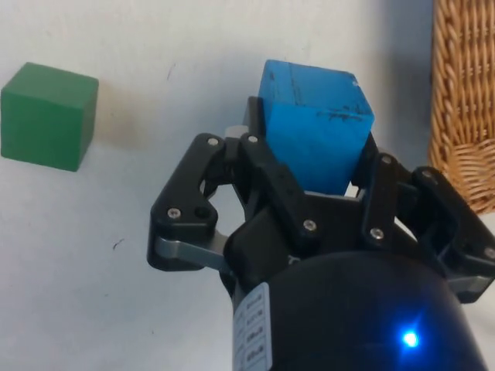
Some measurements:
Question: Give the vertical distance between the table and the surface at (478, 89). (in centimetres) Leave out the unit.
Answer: 1.7

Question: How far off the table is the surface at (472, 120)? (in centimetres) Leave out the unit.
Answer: 1.6

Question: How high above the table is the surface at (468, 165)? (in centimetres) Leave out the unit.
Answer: 3.3

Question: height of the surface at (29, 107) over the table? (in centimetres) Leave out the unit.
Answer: 5.0

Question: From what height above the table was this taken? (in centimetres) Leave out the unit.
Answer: 32.9

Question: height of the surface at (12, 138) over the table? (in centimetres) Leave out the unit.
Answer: 5.0

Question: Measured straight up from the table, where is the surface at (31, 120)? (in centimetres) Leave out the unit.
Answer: 5.0

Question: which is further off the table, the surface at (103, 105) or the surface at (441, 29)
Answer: surface at (441, 29)

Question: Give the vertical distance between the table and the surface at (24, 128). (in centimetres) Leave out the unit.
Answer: 5.0

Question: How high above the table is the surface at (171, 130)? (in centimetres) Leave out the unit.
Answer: 0.0

